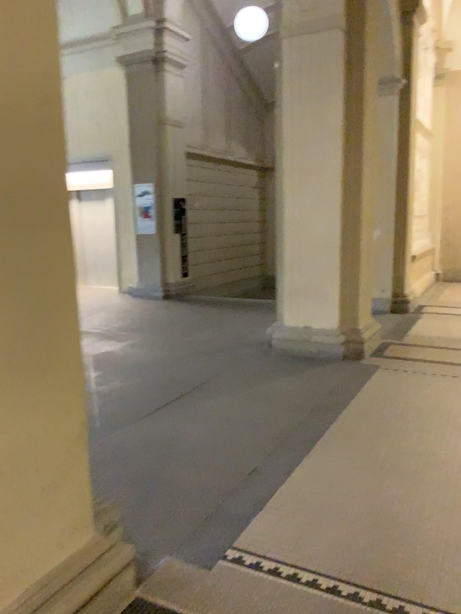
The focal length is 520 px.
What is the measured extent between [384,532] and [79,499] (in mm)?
1329

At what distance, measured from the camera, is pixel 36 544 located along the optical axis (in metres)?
1.63

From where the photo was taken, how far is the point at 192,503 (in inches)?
101

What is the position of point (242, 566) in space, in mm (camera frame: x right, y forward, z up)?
(44, 2070, -1047)

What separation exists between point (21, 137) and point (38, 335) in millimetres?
592

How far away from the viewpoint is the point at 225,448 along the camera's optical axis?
317 cm

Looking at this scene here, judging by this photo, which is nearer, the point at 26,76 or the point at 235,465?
the point at 26,76

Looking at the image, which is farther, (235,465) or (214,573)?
(235,465)

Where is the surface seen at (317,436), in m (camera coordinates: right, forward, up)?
(0.54, 3.29, -0.84)

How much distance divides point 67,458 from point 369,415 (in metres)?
2.43

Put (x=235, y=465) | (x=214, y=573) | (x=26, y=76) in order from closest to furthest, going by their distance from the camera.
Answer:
(x=26, y=76) → (x=214, y=573) → (x=235, y=465)

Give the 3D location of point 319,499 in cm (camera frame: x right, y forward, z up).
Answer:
(43, 255, -96)

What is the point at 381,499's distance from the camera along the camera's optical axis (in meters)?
2.53

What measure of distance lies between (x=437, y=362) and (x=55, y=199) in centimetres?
416

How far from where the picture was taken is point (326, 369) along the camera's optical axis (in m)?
4.80

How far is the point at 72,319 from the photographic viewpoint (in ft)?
5.58

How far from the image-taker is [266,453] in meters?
3.08

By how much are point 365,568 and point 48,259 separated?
1.68m

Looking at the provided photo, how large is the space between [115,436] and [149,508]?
2.93ft

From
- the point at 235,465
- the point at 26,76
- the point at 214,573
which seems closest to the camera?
the point at 26,76

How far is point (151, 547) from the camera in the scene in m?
2.24

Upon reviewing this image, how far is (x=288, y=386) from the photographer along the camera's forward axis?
4340 millimetres
